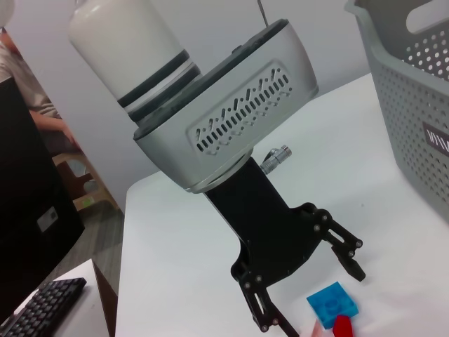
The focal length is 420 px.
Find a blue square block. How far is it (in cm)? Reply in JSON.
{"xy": [331, 302], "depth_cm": 36.0}
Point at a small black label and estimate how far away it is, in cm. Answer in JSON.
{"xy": [437, 138], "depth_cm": 33.5}
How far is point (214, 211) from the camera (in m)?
0.574
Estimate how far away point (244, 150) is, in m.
0.268
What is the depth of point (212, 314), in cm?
41.8
